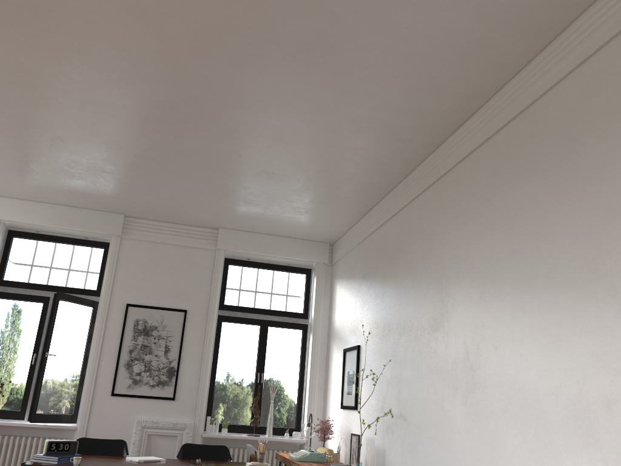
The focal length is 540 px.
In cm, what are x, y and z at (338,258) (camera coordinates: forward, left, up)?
(855, -45, -22)

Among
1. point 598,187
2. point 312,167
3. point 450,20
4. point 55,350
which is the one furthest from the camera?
point 55,350

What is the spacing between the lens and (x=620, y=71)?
126 inches

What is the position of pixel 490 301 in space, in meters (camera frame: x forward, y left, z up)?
(4.21, -1.41, -0.45)

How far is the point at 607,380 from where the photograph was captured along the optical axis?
2.97 metres

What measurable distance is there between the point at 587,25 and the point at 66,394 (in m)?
7.48

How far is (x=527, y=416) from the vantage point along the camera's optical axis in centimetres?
359

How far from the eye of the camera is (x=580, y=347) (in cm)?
321

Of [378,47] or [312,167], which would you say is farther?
[312,167]

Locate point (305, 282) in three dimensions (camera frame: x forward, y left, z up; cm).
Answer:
(905, 8, -63)

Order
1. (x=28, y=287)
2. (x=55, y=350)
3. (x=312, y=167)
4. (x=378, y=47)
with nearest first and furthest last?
(x=378, y=47) → (x=312, y=167) → (x=55, y=350) → (x=28, y=287)

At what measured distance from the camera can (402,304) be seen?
5.87 metres

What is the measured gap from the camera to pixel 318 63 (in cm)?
429

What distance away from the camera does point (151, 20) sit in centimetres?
394

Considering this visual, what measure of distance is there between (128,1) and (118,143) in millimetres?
2377

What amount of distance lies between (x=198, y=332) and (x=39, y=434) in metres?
2.59

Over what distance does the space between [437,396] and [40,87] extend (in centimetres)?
457

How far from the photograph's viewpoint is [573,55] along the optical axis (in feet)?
11.8

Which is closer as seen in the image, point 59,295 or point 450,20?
point 450,20

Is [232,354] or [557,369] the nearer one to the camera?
[557,369]

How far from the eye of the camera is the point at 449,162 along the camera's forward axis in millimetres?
5194

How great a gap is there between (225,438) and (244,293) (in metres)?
2.23

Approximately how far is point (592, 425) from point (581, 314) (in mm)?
637
